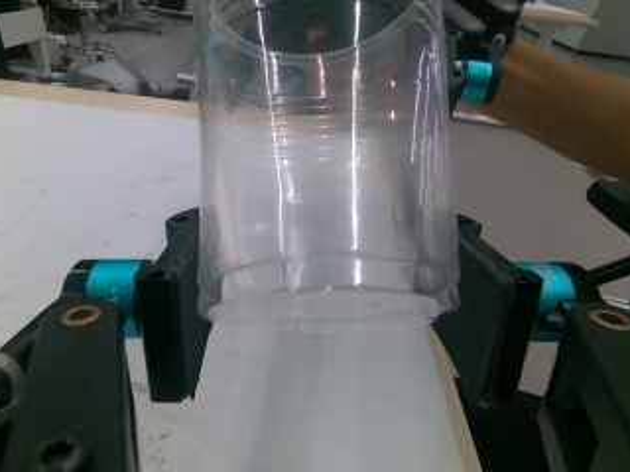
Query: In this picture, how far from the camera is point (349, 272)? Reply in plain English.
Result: 7.2 cm from the camera.
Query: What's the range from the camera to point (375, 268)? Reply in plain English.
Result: 7.3 cm.
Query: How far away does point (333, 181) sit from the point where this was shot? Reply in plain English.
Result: About 7.4 cm.
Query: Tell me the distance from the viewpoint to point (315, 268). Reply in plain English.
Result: I'd estimate 7.2 cm.
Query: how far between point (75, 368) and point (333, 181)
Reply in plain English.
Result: Approximately 4.9 cm.
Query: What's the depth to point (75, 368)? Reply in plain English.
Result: Close to 5.4 cm.
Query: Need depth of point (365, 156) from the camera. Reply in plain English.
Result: Point (365, 156) sits about 7.6 cm away.
